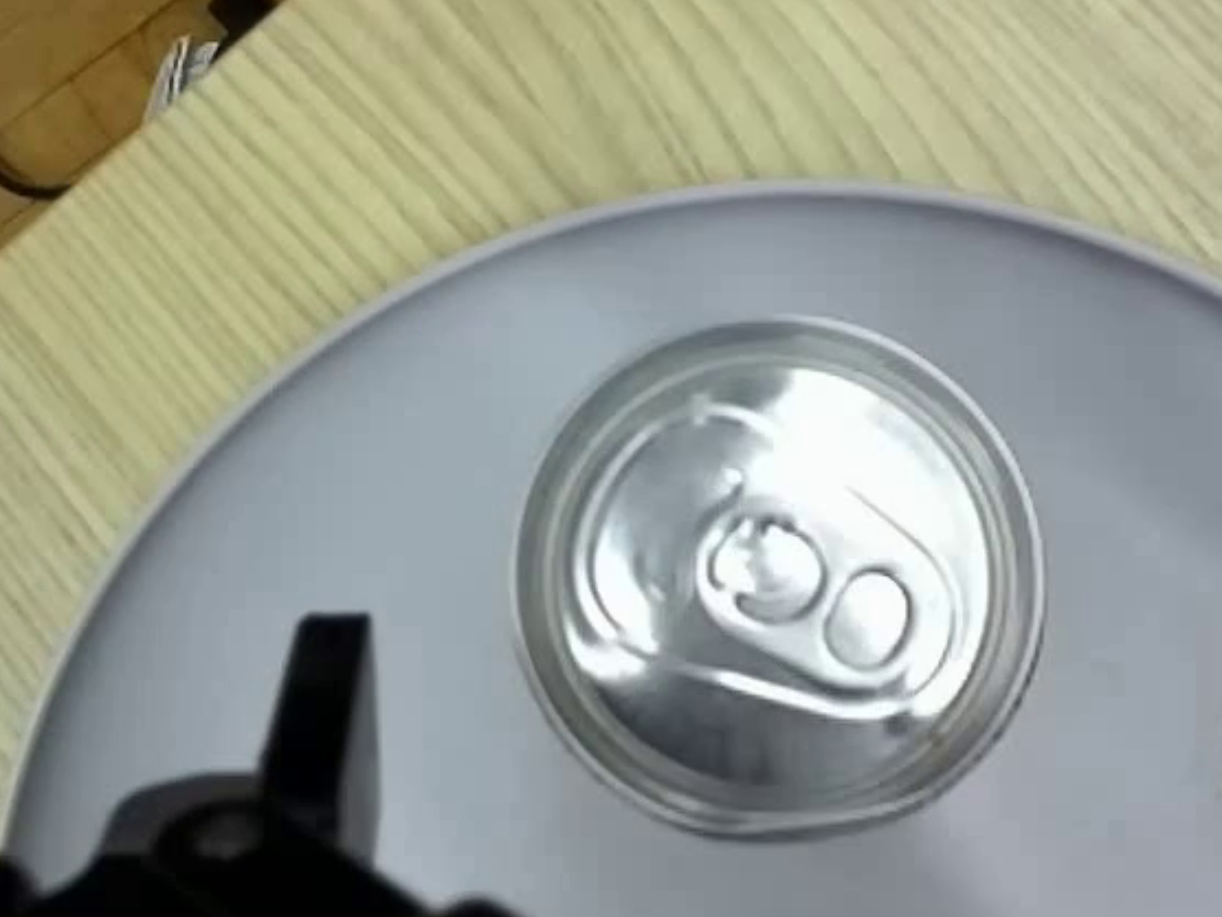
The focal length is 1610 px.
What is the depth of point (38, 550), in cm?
29.4
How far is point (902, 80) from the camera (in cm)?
27.7
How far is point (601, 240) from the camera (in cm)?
27.4
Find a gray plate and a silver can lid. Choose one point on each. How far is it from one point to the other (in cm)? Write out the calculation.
Gray plate: pixel (1082, 885), depth ≈ 25.5 cm
Silver can lid: pixel (781, 528), depth ≈ 26.9 cm
Gap in the image plane ≈ 7.2 cm
Depth gap = 26.9 − 25.5 = 1.4 cm
Straight-line distance = √(gap in the image plane² + depth gap²) = √(7.2² + 1.4²) = 7.3 cm
